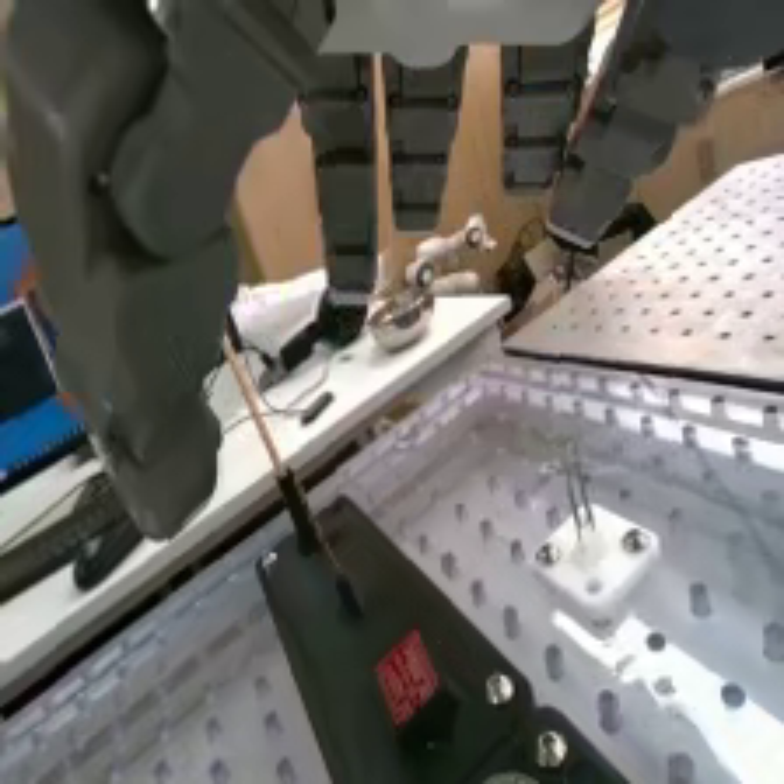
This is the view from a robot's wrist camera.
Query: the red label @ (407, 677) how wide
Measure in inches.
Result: 0.7 in
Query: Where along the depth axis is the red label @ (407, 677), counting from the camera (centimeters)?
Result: 16.9 cm
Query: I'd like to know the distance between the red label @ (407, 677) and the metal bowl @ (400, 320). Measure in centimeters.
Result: 65.2 cm
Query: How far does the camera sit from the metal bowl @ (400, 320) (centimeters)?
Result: 80.0 cm
